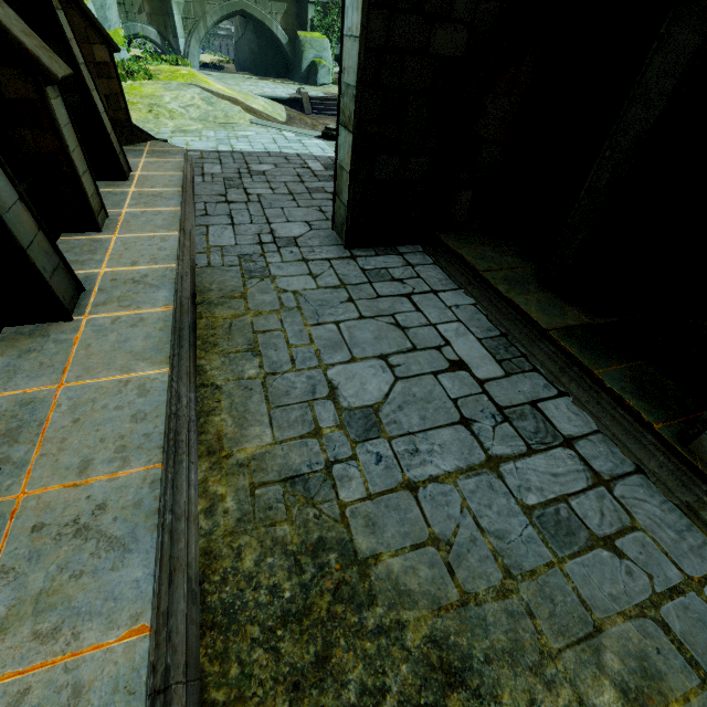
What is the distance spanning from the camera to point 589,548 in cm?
294

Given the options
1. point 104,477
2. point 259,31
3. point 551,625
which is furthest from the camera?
point 259,31

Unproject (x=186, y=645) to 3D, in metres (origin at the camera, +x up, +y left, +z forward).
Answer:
(-1.83, 1.05, 2.21)

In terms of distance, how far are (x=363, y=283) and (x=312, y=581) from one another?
4304mm

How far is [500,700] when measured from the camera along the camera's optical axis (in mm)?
2205

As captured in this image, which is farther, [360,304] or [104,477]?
[360,304]

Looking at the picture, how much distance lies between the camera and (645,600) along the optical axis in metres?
2.69

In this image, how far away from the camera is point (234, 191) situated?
8484mm

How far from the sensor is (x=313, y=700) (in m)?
2.12

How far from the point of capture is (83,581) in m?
2.22

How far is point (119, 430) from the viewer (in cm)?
305

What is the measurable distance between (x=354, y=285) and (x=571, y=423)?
356cm

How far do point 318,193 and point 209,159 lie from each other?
3.95 meters

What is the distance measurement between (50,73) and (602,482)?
7798 mm

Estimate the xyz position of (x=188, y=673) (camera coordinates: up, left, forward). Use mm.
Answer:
(-1937, 1000, 2141)

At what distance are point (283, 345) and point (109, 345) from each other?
187cm

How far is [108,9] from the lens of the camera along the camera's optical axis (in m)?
16.7

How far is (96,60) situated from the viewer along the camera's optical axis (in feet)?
27.4

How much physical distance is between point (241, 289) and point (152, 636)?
4231 millimetres

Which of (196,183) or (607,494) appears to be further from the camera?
(196,183)

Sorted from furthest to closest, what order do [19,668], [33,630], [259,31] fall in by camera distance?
1. [259,31]
2. [33,630]
3. [19,668]

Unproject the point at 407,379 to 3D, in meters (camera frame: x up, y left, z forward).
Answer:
(-0.31, -0.64, 4.23)

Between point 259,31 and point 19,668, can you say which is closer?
point 19,668
